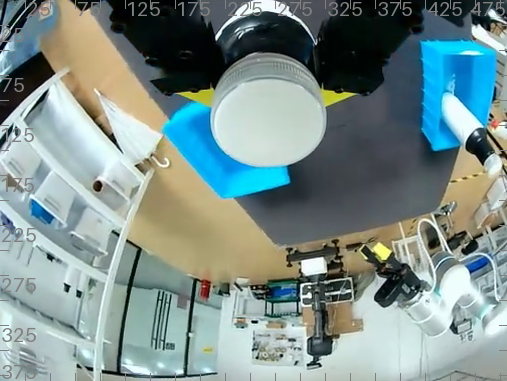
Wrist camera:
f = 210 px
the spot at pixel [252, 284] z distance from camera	13 ft
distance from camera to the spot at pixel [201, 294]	13 ft
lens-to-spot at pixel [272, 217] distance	2 ft
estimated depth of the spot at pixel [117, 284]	8 ft
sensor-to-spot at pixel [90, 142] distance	4 ft
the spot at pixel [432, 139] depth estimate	1 ft
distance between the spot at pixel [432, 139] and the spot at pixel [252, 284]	14 ft
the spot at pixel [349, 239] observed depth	8 ft
